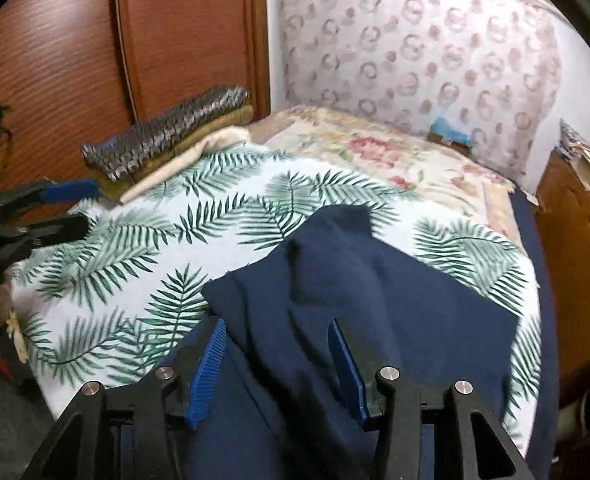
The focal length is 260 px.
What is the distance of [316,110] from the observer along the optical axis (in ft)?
4.683

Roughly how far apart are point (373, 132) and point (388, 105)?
2.612 ft

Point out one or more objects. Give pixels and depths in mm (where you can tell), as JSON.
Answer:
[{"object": "navy garment", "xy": [363, 298]}, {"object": "palm-leaf bedspread", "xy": [118, 273], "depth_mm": 230}]

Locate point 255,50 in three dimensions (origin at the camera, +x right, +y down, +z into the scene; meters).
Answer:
(-0.186, -1.007, 1.106)

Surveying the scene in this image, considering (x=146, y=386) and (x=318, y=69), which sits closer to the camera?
(x=146, y=386)

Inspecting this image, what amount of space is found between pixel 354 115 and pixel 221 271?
6.882 ft

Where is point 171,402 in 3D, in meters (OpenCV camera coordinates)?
(-0.036, 0.048, 0.060)

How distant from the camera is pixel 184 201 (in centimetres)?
31.9

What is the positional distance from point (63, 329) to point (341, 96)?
224.5cm

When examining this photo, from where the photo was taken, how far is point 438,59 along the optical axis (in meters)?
1.339

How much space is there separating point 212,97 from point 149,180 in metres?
0.187

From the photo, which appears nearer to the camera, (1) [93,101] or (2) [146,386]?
(2) [146,386]

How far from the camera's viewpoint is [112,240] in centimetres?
26.4

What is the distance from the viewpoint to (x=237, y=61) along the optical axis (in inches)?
41.13

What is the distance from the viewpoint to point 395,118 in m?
1.803

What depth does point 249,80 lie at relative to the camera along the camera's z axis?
1.178 meters

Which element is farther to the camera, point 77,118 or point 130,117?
point 130,117

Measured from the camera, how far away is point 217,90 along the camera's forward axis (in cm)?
41.4
